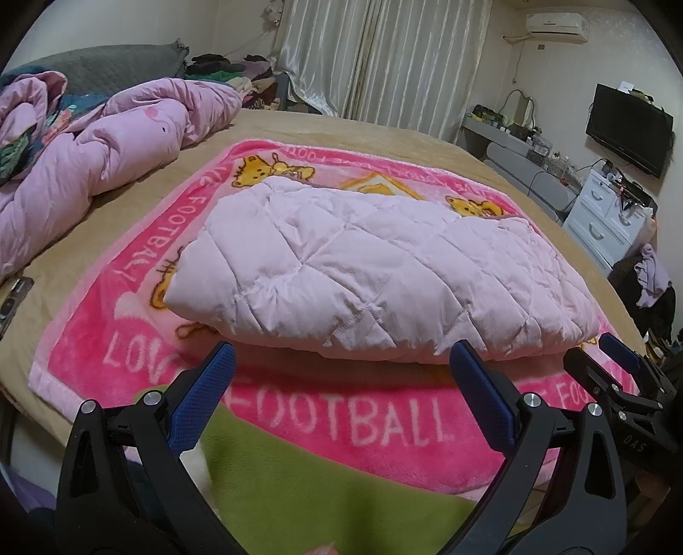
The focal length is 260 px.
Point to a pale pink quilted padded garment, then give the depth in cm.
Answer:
(376, 273), 22.6 cm

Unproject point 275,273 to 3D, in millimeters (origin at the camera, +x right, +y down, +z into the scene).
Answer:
(-54, 1, 214)

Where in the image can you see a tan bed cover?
(384, 132)

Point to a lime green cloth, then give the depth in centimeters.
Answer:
(320, 490), 14.5 centimeters

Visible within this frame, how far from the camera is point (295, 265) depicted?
231mm

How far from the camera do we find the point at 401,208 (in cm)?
33.9

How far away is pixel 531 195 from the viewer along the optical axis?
5.163ft

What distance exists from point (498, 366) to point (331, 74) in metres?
2.796

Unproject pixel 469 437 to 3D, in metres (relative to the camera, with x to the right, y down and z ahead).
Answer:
(0.133, 0.171, 0.209)

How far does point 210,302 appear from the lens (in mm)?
182

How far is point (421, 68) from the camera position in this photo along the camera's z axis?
208.6 cm

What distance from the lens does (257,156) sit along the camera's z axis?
642mm

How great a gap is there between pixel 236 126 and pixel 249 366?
1.252 metres

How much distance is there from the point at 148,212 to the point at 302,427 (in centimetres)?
51.6

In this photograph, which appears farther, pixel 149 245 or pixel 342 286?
pixel 149 245

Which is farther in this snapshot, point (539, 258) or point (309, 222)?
point (539, 258)

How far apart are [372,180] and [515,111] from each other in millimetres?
3131

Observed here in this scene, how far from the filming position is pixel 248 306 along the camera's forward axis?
0.190 meters

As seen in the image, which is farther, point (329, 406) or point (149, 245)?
point (149, 245)

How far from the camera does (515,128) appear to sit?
1.925m
